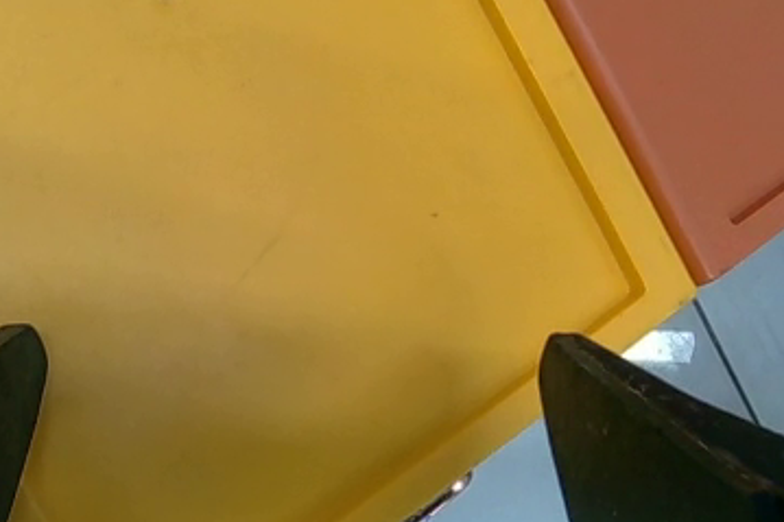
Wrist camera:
How far is the yellow lid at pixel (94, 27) from the end effector fingertips?
0.071 m
